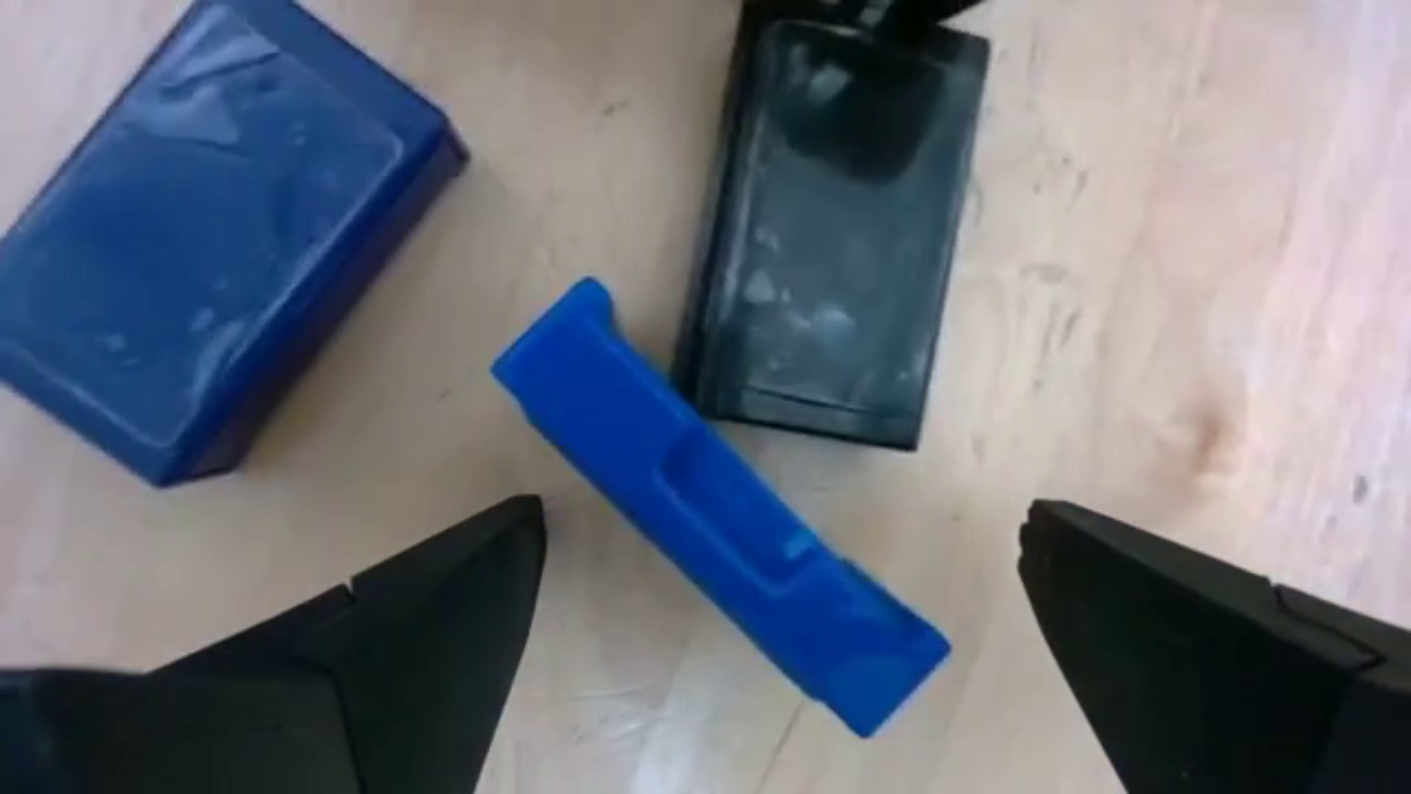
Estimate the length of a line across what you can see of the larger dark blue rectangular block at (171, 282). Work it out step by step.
Physical size: about 6.1 cm
Edges: (64, 424), (352, 44)
Apparent size = sqrt((352 - 64)^2 + (424 - 44)^2) = 477 px
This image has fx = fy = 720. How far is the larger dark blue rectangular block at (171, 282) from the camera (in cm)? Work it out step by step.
Distance = focal length * physical size / apparent size = 720 * 6.1 / 477 = 9.2 cm
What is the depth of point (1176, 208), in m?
0.12
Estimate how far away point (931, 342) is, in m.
0.10
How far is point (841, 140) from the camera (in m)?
0.10
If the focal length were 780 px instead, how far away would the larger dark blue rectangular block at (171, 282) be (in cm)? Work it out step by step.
Distance = focal length * physical size / apparent size = 780 * 6.1 / 477 = 10.0 cm
